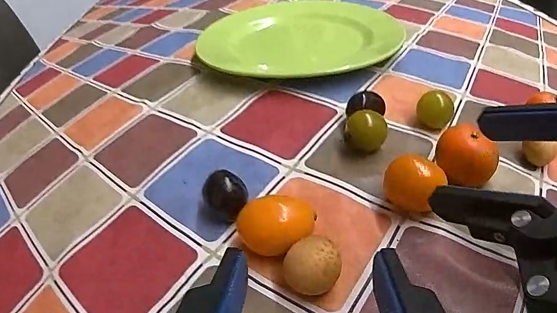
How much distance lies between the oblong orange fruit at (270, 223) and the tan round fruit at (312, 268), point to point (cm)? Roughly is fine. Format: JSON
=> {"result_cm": 3}
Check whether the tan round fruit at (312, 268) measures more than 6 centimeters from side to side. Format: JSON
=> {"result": false}
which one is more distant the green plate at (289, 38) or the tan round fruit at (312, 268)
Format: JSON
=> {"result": "green plate"}
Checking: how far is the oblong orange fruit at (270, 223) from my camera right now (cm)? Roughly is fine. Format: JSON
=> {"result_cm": 17}
